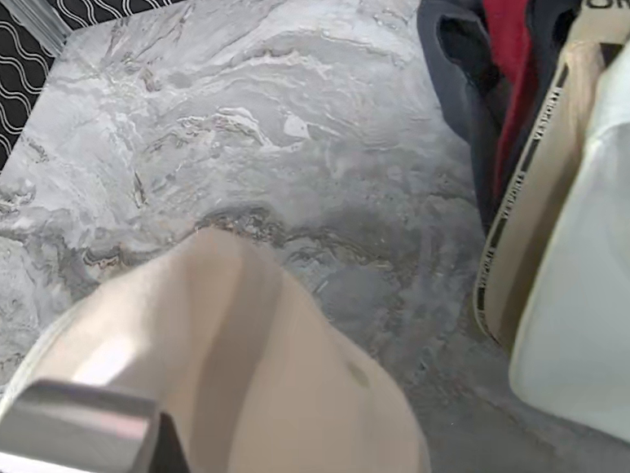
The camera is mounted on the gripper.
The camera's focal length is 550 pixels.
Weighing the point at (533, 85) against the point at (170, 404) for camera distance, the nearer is the point at (170, 404).
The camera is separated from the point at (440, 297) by 44.4 cm.
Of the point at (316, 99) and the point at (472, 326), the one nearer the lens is the point at (472, 326).
